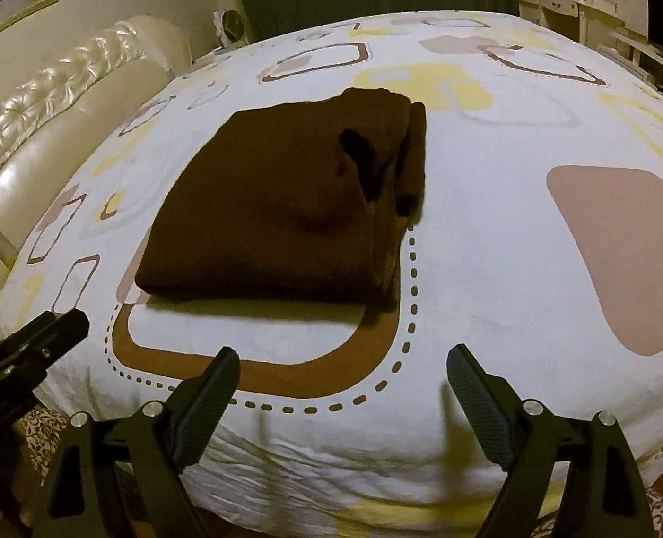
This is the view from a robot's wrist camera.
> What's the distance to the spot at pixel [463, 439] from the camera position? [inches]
~4.2 inches
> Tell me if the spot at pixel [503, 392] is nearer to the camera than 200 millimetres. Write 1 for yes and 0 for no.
1
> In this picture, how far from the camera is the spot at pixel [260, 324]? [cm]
~17.4 centimetres
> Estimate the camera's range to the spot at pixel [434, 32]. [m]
~0.560 metres
